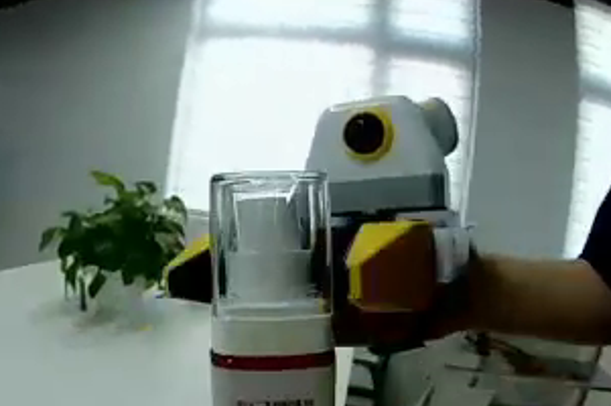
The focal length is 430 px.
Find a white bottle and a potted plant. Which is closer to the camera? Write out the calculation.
White bottle: at (270, 220), depth ≈ 9.4 cm
Potted plant: at (124, 240), depth ≈ 96.5 cm
Depths: 9.4 < 96.5
Closer to the camera: white bottle
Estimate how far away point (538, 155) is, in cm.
202.7
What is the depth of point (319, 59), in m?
2.332
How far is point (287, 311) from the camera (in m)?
0.092
